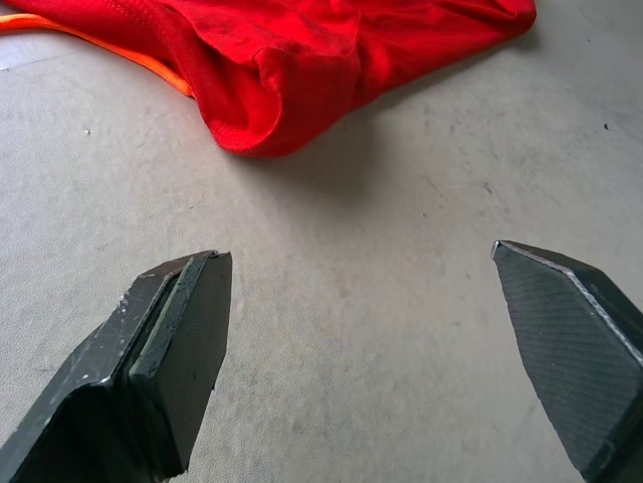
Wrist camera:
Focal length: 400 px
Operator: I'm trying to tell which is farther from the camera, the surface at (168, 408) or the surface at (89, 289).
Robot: the surface at (89, 289)
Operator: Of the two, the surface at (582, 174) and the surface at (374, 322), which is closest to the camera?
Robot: the surface at (374, 322)
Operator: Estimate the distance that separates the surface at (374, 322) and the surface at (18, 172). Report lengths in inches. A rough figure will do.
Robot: roughly 6in
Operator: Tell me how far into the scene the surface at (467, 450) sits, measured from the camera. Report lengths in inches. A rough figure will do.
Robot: roughly 6in
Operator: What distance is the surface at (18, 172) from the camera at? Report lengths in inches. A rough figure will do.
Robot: roughly 6in
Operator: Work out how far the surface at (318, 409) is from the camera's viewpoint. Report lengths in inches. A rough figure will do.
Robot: roughly 6in
